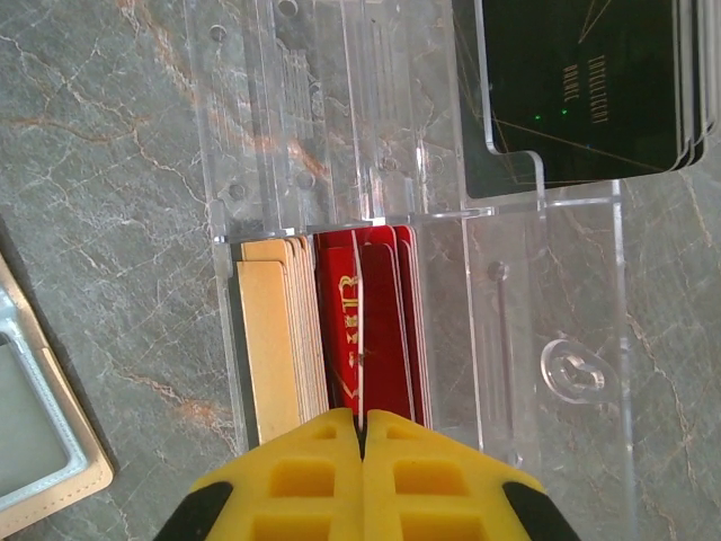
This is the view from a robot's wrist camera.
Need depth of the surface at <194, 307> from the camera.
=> 6.9 in
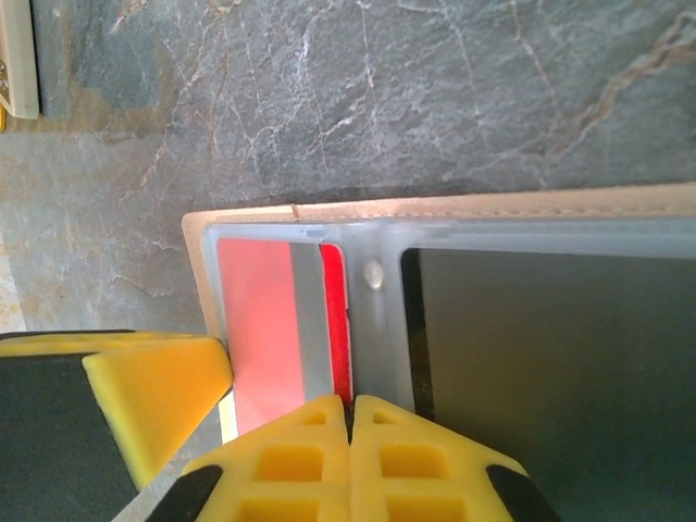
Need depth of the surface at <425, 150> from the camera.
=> 3.1 in
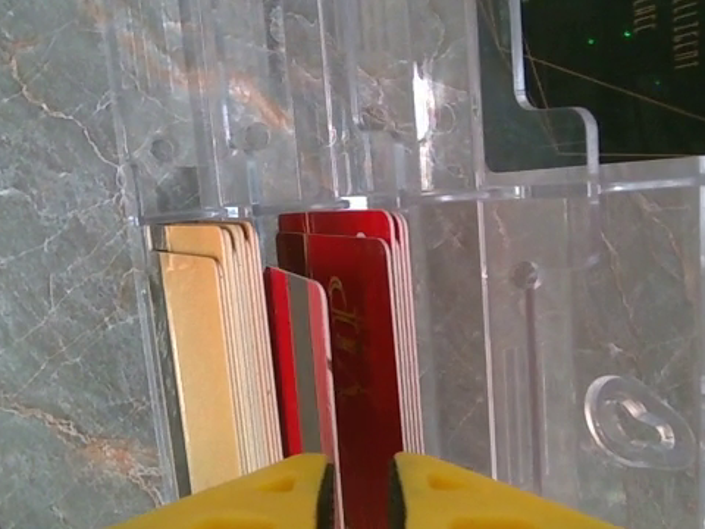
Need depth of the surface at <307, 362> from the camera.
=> 4.6 in
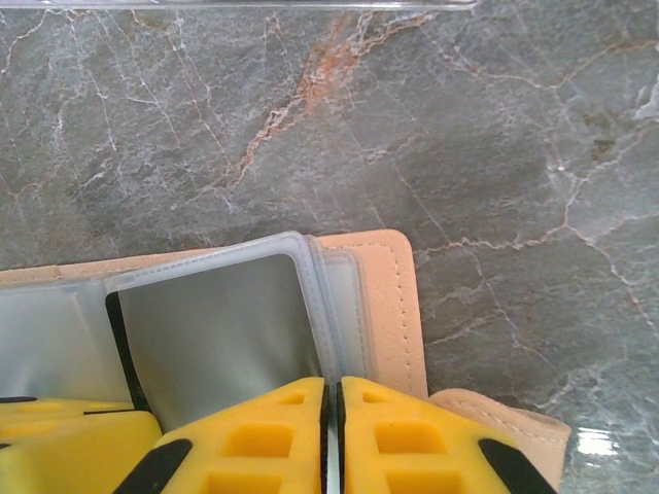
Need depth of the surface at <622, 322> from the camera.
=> 3.1 in
